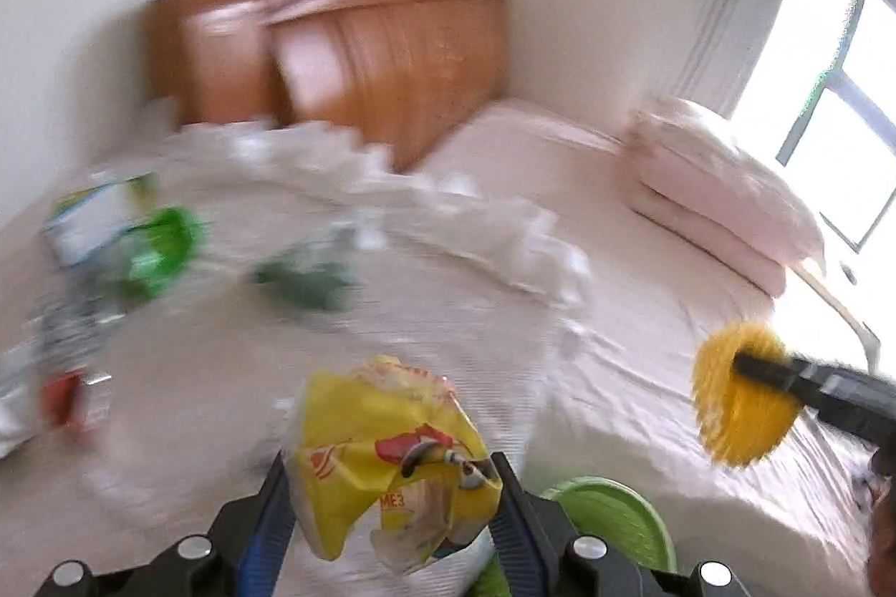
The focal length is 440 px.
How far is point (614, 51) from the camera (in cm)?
121.8
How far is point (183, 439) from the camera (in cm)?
24.1
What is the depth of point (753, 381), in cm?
16.9
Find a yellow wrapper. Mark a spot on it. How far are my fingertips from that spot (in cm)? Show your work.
Where the fingertips would meet: pixel (388, 475), depth ≈ 13.1 cm
Yellow wrapper: pixel (387, 415), depth ≈ 9.7 cm
Forward = object depth - fingertip depth = 9.7 - 13.1 = -3.4 cm
Right of the fingertips ≈ 0.0 cm
Down from the fingertips ≈ -2.3 cm
Total distance = √(forward² + right² + down²) = √((-3.4)² + 0.0² + (-2.3)²) = 4.1 cm
